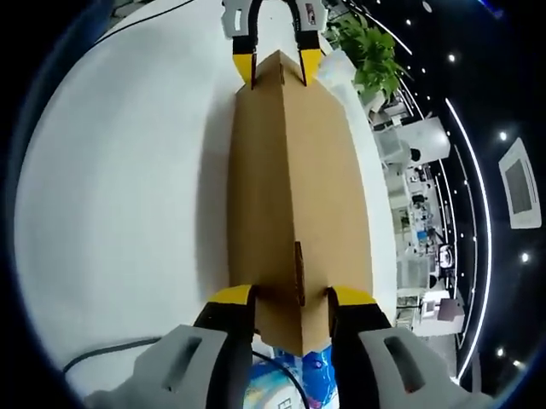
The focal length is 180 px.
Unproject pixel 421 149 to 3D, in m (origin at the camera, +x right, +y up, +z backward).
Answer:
(4.162, 1.773, -4.100)

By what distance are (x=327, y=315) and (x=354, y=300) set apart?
0.041m

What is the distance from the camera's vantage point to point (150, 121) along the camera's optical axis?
0.411 feet

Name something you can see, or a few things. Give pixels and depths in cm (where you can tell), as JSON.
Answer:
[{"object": "white counter", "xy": [119, 187]}, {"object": "dark cable", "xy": [127, 346]}, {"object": "blue packet", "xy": [294, 388]}, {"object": "green plant", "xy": [371, 51]}, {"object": "shoe box", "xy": [294, 179], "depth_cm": 12.1}]

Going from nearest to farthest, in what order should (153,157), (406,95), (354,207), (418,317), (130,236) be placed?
(130,236)
(153,157)
(354,207)
(418,317)
(406,95)

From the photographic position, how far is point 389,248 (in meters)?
0.692

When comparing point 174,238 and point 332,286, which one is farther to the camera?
point 174,238

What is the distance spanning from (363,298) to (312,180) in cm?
9.0

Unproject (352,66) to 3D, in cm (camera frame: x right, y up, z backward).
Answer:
(24.9, 52.1, -47.3)

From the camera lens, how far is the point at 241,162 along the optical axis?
0.165 m

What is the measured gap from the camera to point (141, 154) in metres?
0.118

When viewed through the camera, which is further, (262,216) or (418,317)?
(418,317)

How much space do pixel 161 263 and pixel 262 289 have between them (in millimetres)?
87

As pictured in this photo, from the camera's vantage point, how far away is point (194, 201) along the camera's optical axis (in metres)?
0.154

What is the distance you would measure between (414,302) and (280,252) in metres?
3.697

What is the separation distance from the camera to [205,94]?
0.177 meters

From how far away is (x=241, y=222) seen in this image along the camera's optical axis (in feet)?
0.497

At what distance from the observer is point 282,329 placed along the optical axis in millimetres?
104
